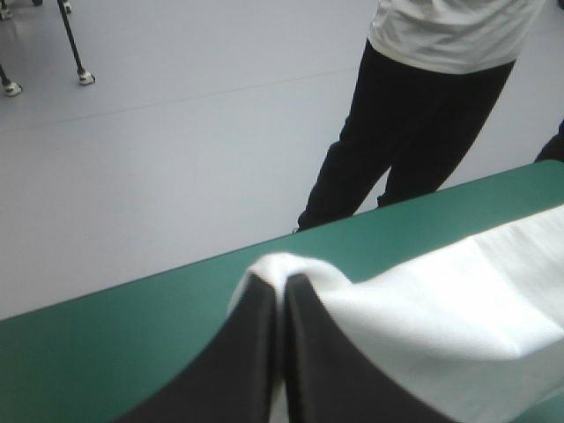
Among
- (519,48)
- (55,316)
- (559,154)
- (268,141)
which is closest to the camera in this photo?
(55,316)

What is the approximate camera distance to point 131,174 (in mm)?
1776

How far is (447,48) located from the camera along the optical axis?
0.72 m

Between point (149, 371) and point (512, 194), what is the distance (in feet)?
2.10

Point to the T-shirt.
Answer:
(458, 308)

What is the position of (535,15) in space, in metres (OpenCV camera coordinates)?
(0.448, -0.305, 0.768)

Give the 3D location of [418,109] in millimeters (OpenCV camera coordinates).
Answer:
(259, -148, 810)

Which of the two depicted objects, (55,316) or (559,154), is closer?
(55,316)

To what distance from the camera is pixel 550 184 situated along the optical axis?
776 mm

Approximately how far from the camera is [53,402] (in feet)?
1.65

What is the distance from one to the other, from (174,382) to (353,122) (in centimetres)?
87.3

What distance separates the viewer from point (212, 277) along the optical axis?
630 millimetres

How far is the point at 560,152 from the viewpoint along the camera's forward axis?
1.22 metres

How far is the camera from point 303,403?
2.53 inches

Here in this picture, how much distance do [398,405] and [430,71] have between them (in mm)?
755

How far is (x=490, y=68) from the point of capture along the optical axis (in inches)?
32.14

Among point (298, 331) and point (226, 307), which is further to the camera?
point (226, 307)

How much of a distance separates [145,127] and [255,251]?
1494 millimetres
